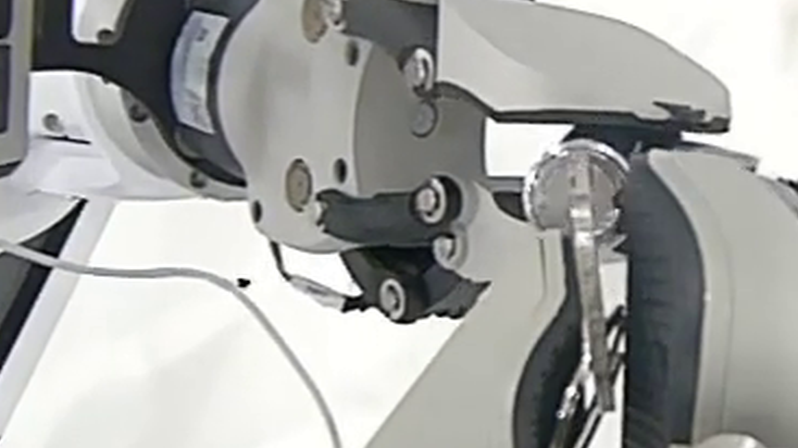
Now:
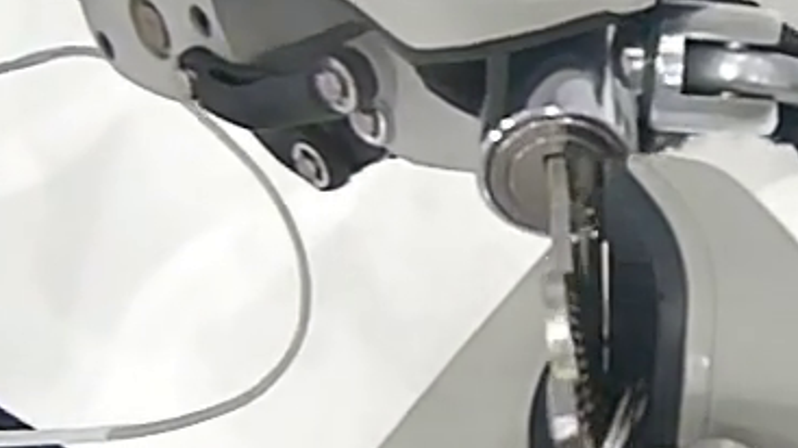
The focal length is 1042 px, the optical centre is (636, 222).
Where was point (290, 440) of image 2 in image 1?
out of view
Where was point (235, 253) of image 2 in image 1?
out of view
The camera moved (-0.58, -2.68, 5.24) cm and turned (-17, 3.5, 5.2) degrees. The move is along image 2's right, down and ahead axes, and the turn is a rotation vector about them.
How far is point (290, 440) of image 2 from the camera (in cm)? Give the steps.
Match in image 1: out of view, so can't triangulate
Depth ≈ 49.5 cm
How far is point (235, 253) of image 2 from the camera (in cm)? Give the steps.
Match in image 1: out of view, so can't triangulate
Depth ≈ 51.3 cm
